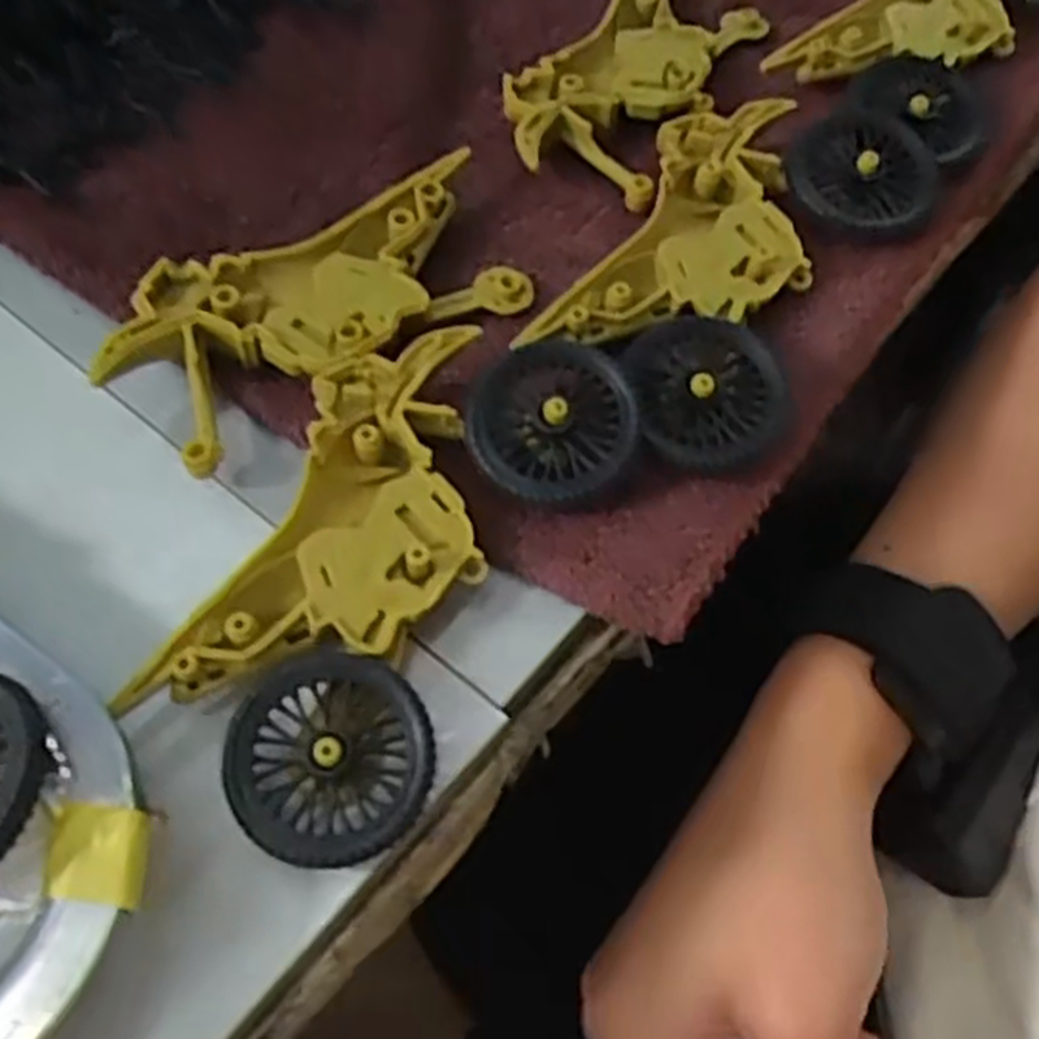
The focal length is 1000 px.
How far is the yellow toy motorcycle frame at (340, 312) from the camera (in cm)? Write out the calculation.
Endpoints: (93, 384), (455, 198)
Real span ≈ 9.6 cm
Span in pixels = √((455 − 93)² + (384 − 198)²) = 407 px
Distance from the camera = focal length × real span / span in pixels = 1000 × 9.6 / 407 = 23.6 cm
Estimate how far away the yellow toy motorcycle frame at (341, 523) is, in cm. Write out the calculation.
Endpoints: (476, 327), (116, 716)
Real span ≈ 11.0 cm
Span in pixels = √((476 − 116)² + (716 − 327)²) = 530 px
Distance from the camera = focal length × real span / span in pixels = 1000 × 11.0 / 530 = 20.8 cm
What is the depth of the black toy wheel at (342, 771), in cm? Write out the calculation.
Endpoints: (329, 646), (329, 869)
Real span ≈ 4.2 cm
Span in pixels = 869 − 646 = 223 px
Distance from the camera = focal length × real span / span in pixels = 1000 × 4.2 / 223 = 18.8 cm
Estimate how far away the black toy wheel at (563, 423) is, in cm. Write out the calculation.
Endpoints: (464, 423), (639, 423)
Real span ≈ 3.8 cm
Span in pixels = 639 − 464 = 175 px
Distance from the camera = focal length × real span / span in pixels = 1000 × 3.8 / 175 = 21.7 cm
